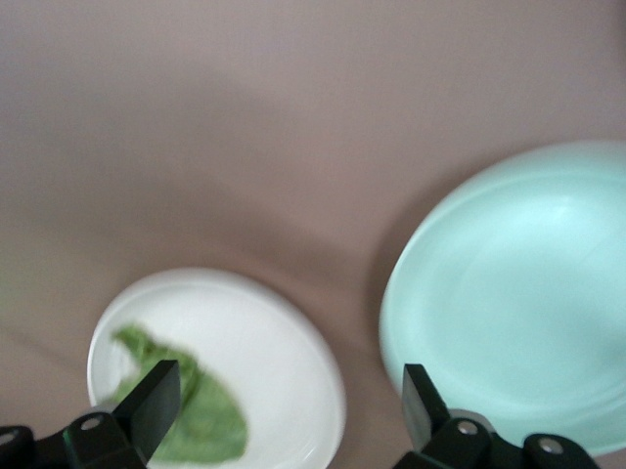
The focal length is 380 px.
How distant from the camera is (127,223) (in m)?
0.28

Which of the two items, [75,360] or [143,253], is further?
[75,360]

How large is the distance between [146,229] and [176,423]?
0.520ft

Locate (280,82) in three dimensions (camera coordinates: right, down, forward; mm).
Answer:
(-22, -96, 233)

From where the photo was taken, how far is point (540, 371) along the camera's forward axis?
245 millimetres

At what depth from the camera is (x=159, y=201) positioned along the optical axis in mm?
267

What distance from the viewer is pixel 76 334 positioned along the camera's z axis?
312 mm

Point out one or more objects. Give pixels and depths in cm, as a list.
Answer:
- pale plate [274, 347]: 27.6 cm
- lettuce [201, 415]: 29.9 cm

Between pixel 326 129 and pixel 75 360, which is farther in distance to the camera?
pixel 75 360

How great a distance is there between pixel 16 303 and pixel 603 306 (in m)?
0.43

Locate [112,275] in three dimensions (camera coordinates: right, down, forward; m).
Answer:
(-0.157, 0.028, 0.290)

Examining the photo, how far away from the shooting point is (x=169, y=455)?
1.023ft

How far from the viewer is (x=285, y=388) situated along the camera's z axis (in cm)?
28.3

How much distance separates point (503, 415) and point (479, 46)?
0.23m

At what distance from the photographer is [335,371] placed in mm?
271

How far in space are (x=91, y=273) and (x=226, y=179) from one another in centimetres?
13.8

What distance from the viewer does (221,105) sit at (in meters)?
0.24

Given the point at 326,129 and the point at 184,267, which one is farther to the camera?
the point at 184,267
